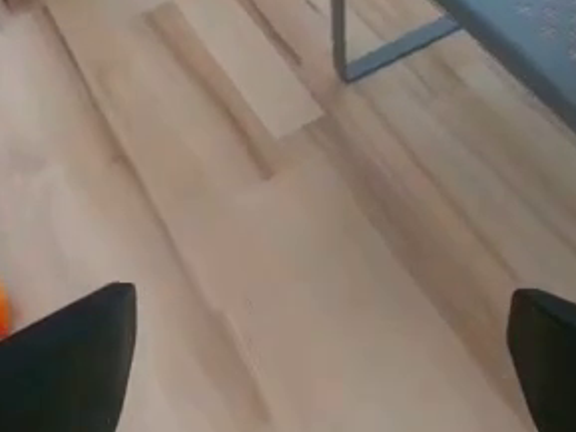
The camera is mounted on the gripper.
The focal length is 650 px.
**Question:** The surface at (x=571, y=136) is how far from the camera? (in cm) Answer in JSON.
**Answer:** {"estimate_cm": 42.6}

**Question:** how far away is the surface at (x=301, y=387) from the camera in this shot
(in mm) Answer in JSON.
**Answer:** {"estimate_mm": 359}

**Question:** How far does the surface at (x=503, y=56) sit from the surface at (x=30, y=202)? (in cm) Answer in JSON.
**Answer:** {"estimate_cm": 32.2}

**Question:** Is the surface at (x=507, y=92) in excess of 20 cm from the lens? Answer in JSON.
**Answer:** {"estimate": true}

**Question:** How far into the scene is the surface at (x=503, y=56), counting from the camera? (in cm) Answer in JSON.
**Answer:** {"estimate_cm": 27.5}

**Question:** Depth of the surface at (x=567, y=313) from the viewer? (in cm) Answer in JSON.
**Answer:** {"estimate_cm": 9.7}

